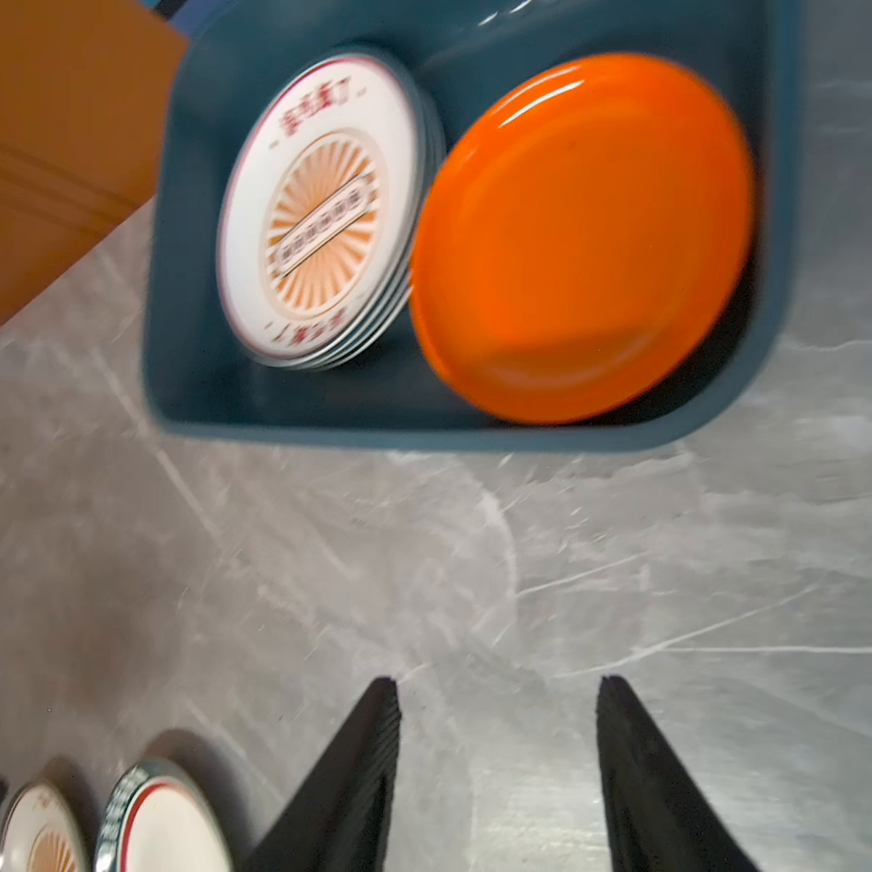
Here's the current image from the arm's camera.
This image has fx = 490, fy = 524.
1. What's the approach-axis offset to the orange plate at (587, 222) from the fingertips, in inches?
~6.5 inches
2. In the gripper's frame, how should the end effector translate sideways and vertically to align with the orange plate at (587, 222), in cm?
right: 4.3 centimetres, up: 6.4 centimetres
